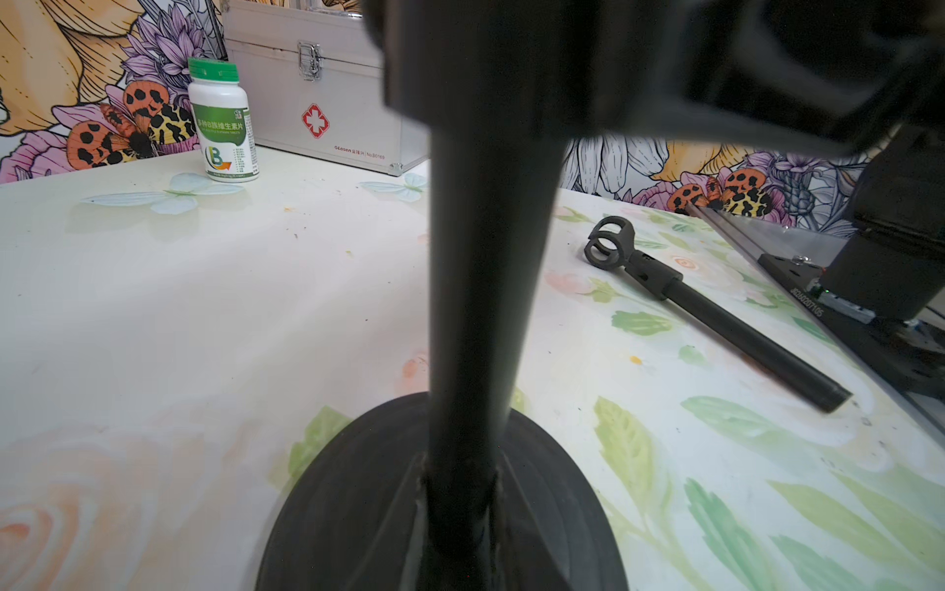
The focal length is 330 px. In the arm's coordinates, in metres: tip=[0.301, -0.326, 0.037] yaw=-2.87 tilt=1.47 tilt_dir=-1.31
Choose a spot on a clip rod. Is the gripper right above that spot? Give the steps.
Clip rod: pixel (716, 317)
Spot straight below the gripper: (443, 545)
Gap right in the picture ~ 0.194 m
Gap up in the picture ~ 0.140 m
Picture right, in the arm's axes = (cos(yaw), sin(yaw)) = (cos(-2.87), sin(-2.87)) = (-0.963, -0.268)
Picture up, in the arm's axes = (-sin(yaw), cos(yaw)) = (0.268, -0.963)
Move = gap right * picture right + gap up * picture up = 0.194 * (-0.963, -0.268) + 0.140 * (0.268, -0.963) = (-0.149, -0.187) m
Target = tip + move = (0.301, -0.326) + (-0.149, -0.187) = (0.152, -0.513) m
Length of the move = sqrt((-0.149)**2 + (-0.187)**2) = 0.239 m
Lined up (within 0.02 m)? 0.239 >= 0.02, so no
